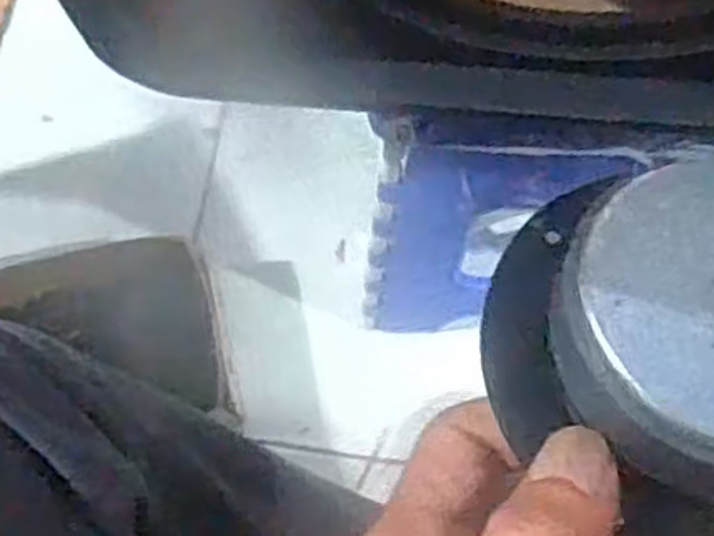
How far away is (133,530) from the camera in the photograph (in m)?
0.332

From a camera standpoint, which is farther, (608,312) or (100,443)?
(100,443)

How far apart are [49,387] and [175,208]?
0.425 meters

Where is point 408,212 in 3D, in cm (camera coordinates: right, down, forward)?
(2.7, -2.9, 52.0)

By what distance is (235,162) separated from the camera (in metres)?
0.747

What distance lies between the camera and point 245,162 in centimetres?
74.6

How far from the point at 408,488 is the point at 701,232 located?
0.253ft

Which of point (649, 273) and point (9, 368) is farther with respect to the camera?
point (9, 368)

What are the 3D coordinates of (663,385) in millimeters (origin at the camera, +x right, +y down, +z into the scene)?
(55, 21, 175)

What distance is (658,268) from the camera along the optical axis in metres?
0.187

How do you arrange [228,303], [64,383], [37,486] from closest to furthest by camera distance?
[37,486], [64,383], [228,303]

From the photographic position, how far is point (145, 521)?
34.0 cm

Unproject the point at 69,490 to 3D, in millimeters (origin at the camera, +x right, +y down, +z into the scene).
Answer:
(-87, 68, 313)

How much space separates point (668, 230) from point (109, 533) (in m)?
0.211

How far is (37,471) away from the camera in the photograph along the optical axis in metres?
0.306

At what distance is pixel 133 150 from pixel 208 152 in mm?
65

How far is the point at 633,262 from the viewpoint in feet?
0.615

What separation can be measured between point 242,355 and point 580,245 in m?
0.533

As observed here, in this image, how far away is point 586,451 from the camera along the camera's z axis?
0.183m

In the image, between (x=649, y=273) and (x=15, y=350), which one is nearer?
(x=649, y=273)

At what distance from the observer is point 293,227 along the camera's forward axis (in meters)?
0.730

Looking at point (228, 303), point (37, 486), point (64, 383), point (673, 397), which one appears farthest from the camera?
point (228, 303)
